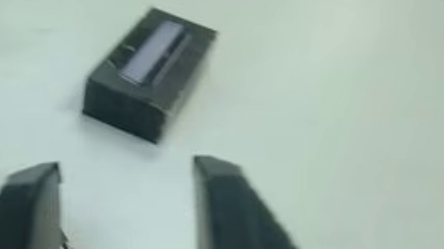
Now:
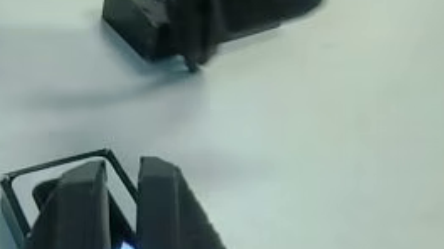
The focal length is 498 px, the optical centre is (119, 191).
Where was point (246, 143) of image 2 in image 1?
[167, 175]
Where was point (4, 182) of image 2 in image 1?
out of view
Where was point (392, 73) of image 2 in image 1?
[305, 106]
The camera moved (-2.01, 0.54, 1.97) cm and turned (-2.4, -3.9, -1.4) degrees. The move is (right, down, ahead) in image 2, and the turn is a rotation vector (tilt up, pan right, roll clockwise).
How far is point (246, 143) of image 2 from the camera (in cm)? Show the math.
Same point in image 1: (167, 175)
Lens distortion: small
Corrected for the turn = (167, 175) rotated by (2.4, 3.9, 1.4) degrees = (202, 155)
Disparity in x = 202 − 246 = -44 px
Pixels from centre = 202 − 119 = 83 px
Depth = (focal length × move right − pixels from centre × move ahead) / disparity = (498 × (-2.01) − 83 × 1.97) / (-44) = (-1000.98 − 163.51) / (-44) = -1164.49 / (-44) = 26.5 cm
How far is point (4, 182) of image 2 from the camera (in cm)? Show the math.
Same point in image 1: out of view, so can't triangulate
Depth by eye ≈ 19.3 cm
